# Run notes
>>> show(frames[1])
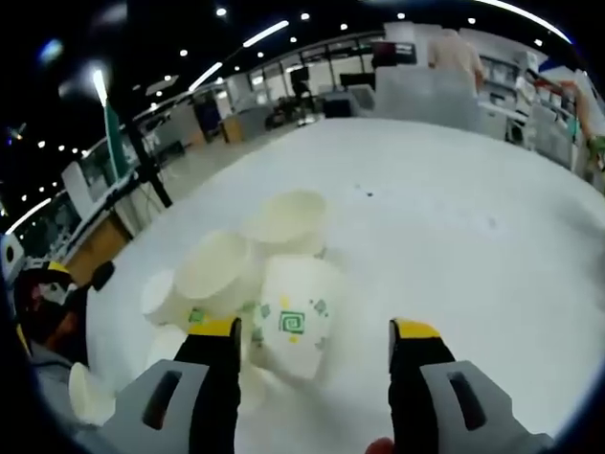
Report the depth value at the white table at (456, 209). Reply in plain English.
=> Estimated at 237 mm.
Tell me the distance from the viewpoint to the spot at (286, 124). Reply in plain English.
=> I'd estimate 4850 mm.
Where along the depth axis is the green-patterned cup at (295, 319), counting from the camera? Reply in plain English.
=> Somewhere near 120 mm.
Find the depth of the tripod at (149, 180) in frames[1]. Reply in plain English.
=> 529 mm.
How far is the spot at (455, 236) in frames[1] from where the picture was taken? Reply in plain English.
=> 202 mm.
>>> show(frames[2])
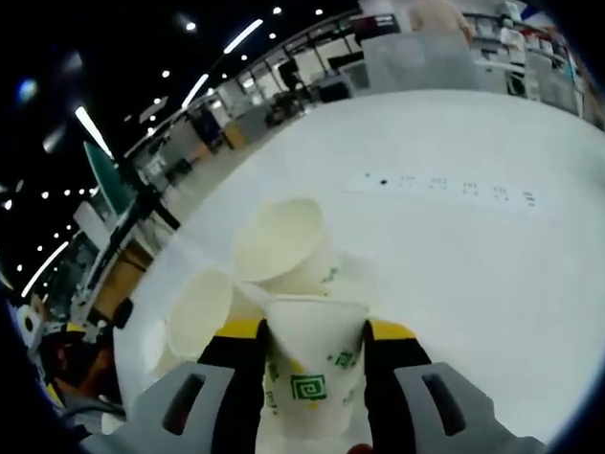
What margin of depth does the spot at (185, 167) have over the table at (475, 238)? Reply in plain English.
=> It's 4766 mm deeper.
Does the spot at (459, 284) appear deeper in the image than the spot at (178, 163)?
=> No.
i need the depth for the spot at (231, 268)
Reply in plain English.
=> It's 273 mm away.
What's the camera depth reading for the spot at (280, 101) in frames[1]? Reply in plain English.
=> The spot at (280, 101) in frames[1] sits about 4509 mm away.
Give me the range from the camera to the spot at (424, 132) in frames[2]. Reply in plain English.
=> That's 305 mm.
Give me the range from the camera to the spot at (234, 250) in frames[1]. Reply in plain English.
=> Its depth is about 155 mm.
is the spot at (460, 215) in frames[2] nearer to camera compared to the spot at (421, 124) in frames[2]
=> Yes.
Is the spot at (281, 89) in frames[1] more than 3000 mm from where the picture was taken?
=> Yes.
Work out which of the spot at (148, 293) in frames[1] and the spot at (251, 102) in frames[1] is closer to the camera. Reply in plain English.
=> Closer: the spot at (148, 293) in frames[1]
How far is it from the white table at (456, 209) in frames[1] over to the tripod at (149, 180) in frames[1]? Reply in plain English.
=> I get 806 mm.
